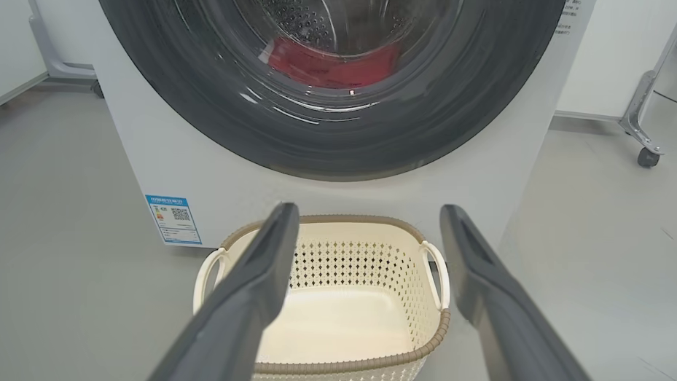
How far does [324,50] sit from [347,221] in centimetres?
24.5

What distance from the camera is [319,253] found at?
0.570 meters

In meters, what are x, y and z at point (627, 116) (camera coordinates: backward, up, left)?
(-1.024, 0.233, -0.916)

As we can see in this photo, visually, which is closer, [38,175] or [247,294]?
[247,294]

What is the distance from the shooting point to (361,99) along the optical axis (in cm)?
45.2

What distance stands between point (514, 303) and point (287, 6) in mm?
469

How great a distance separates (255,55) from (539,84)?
0.353m

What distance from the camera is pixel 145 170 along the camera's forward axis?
563 millimetres

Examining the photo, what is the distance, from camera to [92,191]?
2.702 ft

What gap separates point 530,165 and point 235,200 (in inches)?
17.43

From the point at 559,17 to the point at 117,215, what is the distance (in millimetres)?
827

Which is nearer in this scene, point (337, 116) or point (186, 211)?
point (337, 116)

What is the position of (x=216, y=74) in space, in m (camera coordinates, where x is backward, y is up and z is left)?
(-0.430, 0.136, 0.143)

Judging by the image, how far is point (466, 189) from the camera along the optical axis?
513 mm

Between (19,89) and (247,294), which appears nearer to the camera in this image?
(247,294)

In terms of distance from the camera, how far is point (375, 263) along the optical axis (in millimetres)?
579

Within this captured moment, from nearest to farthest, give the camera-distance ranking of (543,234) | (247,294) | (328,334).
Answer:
(247,294)
(328,334)
(543,234)

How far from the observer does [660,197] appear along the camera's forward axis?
83.7 centimetres

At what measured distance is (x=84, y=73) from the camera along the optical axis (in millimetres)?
1198

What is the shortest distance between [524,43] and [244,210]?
0.457m

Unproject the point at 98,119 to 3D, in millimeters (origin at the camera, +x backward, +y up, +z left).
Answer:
(-1092, 207, 699)

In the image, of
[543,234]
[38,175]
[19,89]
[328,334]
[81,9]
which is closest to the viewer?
[81,9]

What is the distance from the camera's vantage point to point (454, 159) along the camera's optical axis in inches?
19.06
